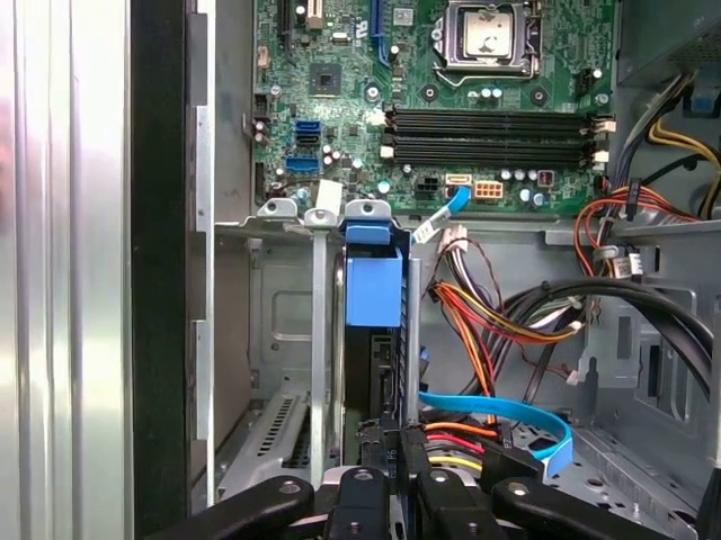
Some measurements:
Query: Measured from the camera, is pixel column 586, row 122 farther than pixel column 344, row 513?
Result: yes
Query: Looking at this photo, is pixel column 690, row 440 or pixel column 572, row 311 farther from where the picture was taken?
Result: pixel column 572, row 311
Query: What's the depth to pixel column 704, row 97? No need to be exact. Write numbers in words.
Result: three hundred seventeen millimetres
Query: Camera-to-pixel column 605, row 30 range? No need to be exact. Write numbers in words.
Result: three hundred eight millimetres
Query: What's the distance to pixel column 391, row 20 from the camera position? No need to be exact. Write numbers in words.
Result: three hundred seven millimetres
